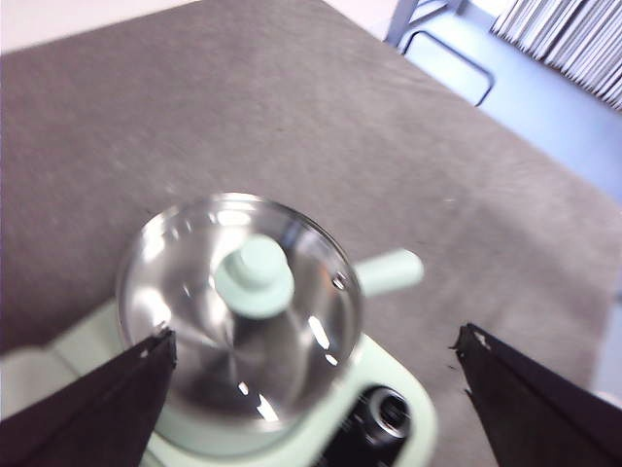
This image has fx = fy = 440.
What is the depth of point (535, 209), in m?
0.670
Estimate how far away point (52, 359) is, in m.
0.282
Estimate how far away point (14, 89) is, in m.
0.515
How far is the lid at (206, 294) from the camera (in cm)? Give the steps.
True size ≈ 15.3 cm
Endpoints: (126, 254), (344, 363)
Size in pixels = √((344 - 126)² + (363 - 254)²) = 244 px
Distance from the camera = focal length × true size / size in pixels = 440 × 15.3 / 244 = 27.6 cm
